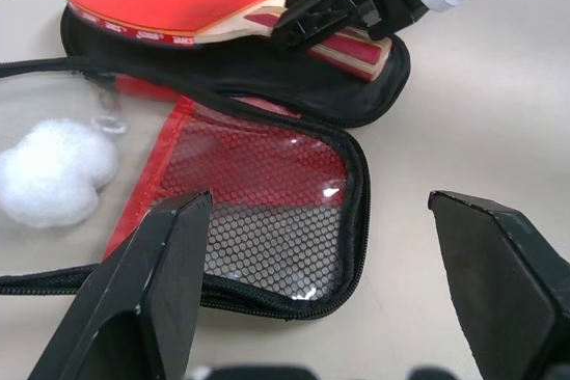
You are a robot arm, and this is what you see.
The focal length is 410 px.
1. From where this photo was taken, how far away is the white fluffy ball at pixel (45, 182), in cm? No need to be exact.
19 centimeters
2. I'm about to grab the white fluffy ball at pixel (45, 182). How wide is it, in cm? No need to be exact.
6 centimeters
